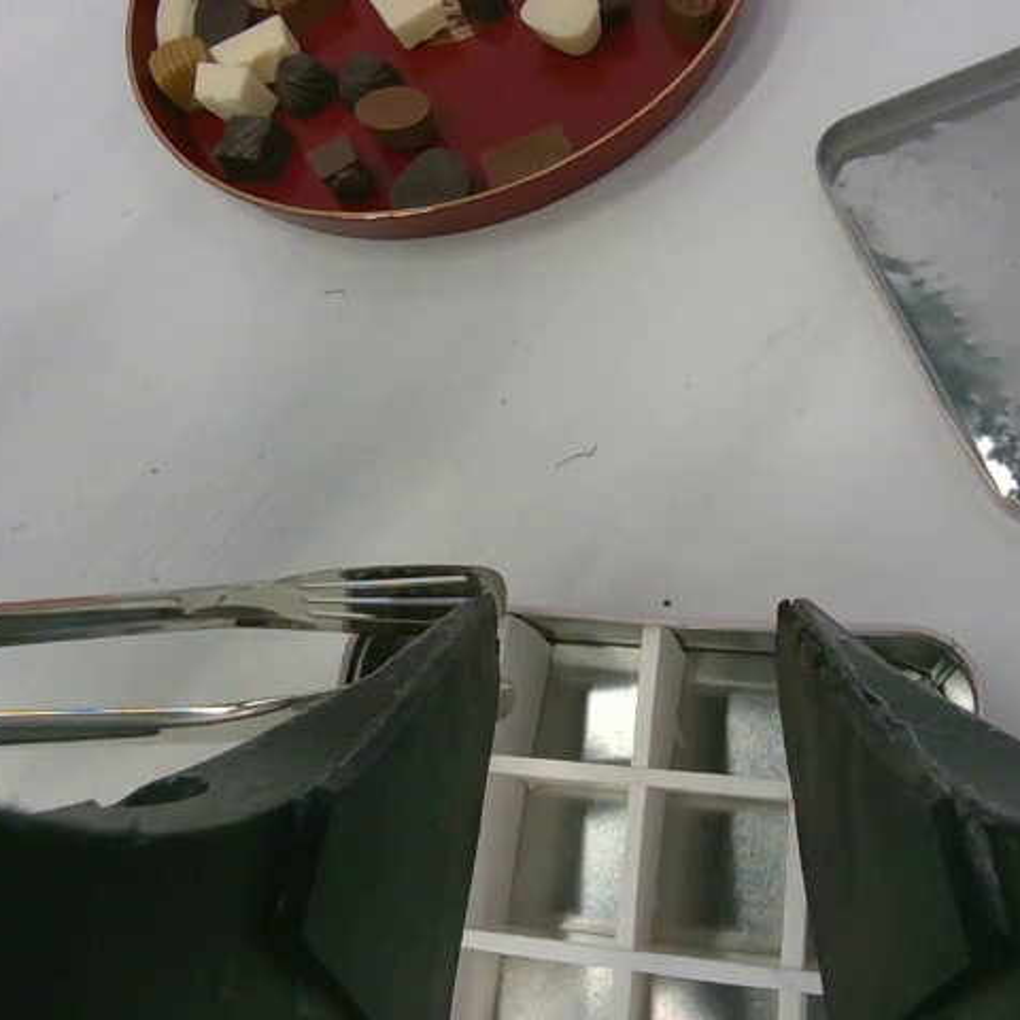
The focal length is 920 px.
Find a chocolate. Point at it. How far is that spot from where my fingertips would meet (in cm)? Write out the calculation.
Where the fingertips would meet: at (633, 617), depth ≈ 15.0 cm
Chocolate: at (432, 181), depth ≈ 37.2 cm
Ahead = object depth − fingertip depth = 37.2 − 15.0 = 22.2 cm
Right of the fingertips ≈ -8.4 cm
Down from the fingertips ≈ -15.2 cm
Distance = √(ahead² + right² + down²) = √(22.2² + (-8.4)² + (-15.2)²) = 28.2 cm
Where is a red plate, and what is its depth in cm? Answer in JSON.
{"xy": [506, 86], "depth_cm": 40.8}
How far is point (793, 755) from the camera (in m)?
0.129
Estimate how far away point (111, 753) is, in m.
0.330
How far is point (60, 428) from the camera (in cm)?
38.6
